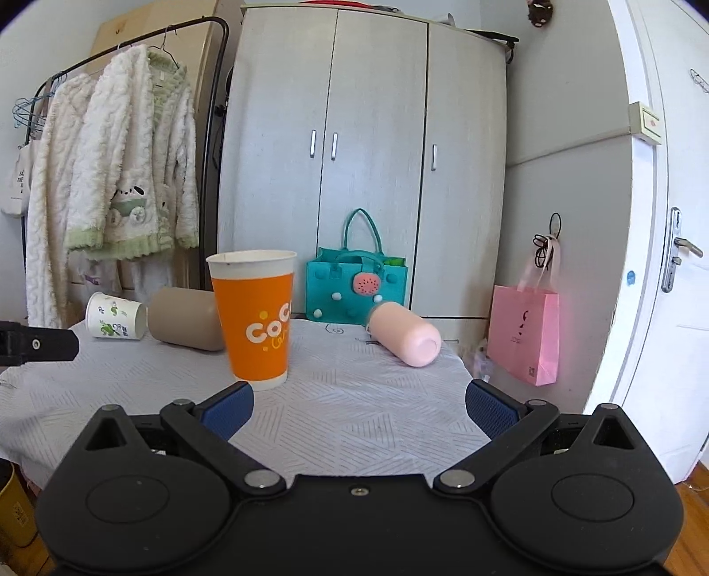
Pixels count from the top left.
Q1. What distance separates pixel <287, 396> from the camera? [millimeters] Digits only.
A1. 317

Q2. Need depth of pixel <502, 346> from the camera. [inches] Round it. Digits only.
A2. 40

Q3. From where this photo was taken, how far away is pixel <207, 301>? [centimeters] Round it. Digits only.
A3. 38

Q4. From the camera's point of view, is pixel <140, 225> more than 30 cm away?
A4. yes

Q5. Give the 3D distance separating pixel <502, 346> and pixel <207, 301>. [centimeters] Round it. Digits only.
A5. 92

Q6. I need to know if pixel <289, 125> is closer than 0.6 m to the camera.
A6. no

